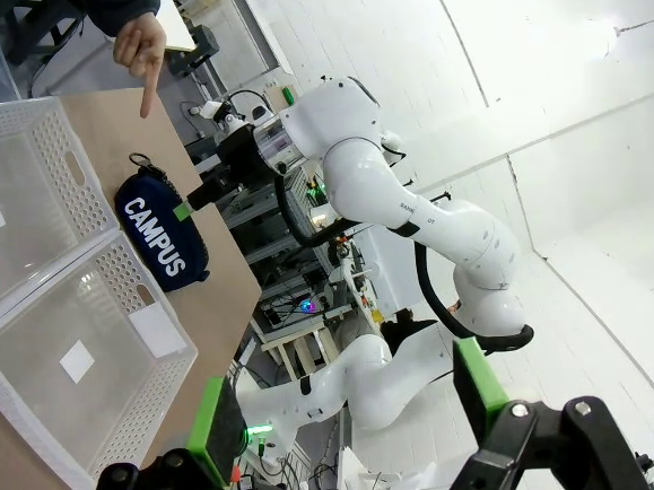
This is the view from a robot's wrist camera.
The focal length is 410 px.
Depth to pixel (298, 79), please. About 3.33m.
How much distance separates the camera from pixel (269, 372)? About 2.81m.
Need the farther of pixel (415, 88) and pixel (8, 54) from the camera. Pixel (415, 88).
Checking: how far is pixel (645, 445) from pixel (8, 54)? About 3.33m.
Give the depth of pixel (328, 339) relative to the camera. About 2.83m.
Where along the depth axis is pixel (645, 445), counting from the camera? About 1.24m.
